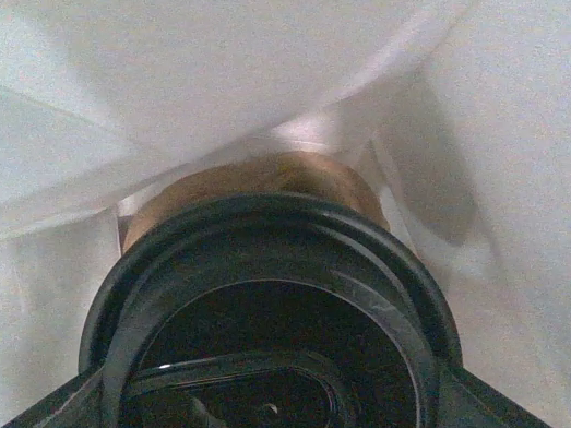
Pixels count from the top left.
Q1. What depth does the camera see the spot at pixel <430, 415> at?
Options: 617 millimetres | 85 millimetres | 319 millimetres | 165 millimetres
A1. 85 millimetres

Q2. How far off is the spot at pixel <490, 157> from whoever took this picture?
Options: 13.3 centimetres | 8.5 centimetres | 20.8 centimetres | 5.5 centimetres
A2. 13.3 centimetres

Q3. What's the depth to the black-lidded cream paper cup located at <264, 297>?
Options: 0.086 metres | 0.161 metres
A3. 0.086 metres

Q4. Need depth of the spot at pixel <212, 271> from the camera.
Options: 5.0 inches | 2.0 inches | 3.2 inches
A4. 3.2 inches

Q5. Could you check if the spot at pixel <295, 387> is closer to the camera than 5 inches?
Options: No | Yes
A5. Yes

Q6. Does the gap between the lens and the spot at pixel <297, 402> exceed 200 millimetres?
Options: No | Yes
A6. No

